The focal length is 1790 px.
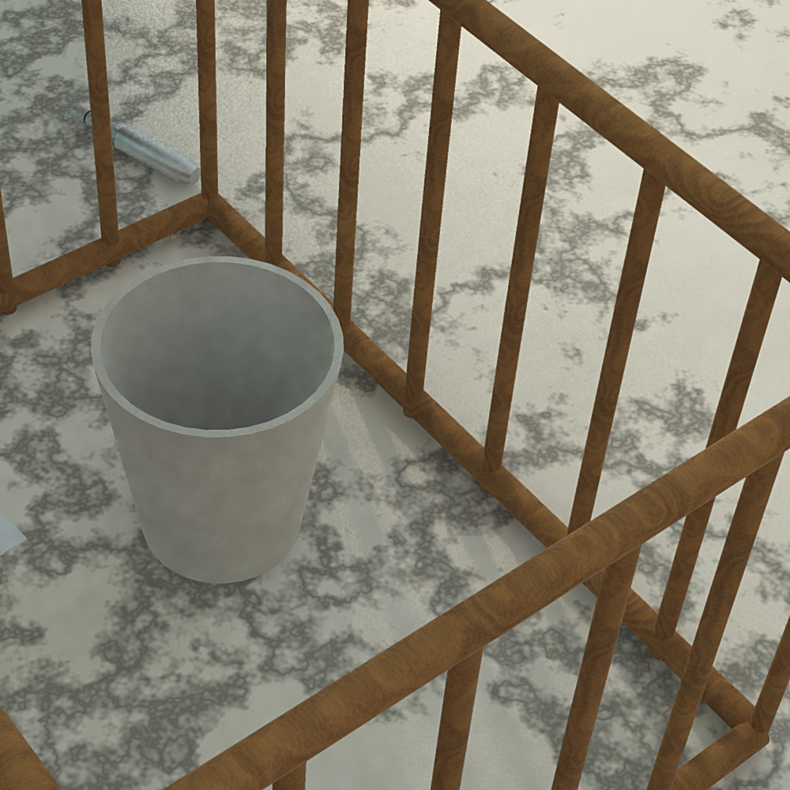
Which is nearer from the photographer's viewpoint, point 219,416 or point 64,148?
point 219,416

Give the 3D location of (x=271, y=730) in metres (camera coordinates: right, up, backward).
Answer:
(-0.026, -0.069, -0.370)

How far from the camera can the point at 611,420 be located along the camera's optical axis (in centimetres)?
59.1

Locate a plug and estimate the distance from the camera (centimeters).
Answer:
(147,149), 78.1 centimeters

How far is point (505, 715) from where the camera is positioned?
609 mm

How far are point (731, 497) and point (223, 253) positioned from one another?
9.27 inches

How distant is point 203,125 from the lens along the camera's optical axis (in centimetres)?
72.9

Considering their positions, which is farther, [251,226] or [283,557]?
[251,226]

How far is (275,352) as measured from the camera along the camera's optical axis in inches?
24.96

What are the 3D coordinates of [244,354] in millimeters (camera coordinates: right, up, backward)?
(-54, 15, -640)

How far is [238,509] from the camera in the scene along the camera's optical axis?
0.599m

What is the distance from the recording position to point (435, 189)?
611mm

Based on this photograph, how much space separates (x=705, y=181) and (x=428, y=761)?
0.721 feet

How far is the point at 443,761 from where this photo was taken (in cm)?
43.4

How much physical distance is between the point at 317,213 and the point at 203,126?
71mm

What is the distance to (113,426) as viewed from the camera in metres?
0.592

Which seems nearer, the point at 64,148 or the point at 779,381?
the point at 779,381

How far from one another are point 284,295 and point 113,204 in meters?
0.135
